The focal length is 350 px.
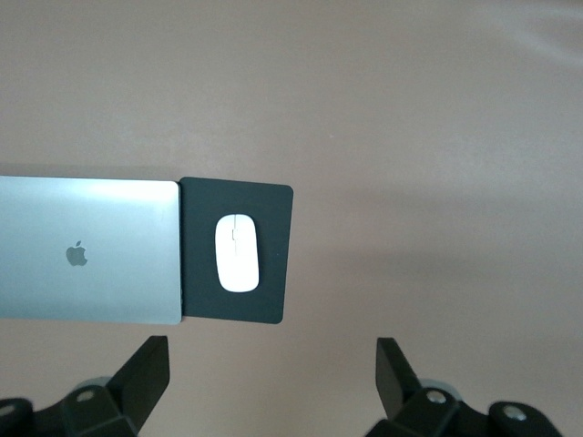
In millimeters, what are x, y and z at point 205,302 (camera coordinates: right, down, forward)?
(-133, 120, 526)

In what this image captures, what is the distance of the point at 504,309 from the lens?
20.72 inches

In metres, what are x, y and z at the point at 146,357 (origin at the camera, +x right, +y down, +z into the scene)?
(-0.055, 0.050, 0.129)

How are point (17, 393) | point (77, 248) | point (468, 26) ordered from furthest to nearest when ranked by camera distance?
point (17, 393)
point (77, 248)
point (468, 26)

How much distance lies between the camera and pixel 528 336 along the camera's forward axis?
1.746ft

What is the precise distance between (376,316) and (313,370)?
129 millimetres

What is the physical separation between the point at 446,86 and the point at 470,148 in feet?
0.301

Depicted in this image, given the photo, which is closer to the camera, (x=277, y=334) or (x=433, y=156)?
(x=433, y=156)

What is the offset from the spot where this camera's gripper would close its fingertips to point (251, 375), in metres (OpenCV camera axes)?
(-0.055, 0.174, 0.378)

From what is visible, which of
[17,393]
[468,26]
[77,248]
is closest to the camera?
[468,26]

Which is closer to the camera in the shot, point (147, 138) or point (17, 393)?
point (147, 138)

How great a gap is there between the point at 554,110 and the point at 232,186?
459mm

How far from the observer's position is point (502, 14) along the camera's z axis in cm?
46.7

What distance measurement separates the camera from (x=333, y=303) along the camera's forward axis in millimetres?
526

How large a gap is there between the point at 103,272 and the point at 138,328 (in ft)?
0.324

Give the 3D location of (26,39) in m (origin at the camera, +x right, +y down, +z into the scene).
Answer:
(-0.361, -0.247, 0.474)

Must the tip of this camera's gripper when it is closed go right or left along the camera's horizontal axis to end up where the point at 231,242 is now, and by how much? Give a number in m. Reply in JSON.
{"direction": "left", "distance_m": 0.078}

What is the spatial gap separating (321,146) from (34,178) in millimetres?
406

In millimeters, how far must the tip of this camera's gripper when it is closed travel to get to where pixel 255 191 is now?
356

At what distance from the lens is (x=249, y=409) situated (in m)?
0.551

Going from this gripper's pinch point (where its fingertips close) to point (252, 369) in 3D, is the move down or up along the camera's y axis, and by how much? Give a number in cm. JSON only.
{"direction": "down", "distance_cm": 16.4}

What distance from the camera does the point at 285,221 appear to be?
0.508 meters

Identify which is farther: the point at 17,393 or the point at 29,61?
the point at 17,393

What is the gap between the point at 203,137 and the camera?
0.491m

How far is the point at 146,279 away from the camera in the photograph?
20.13 inches

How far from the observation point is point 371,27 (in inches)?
18.50

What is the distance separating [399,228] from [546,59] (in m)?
0.300
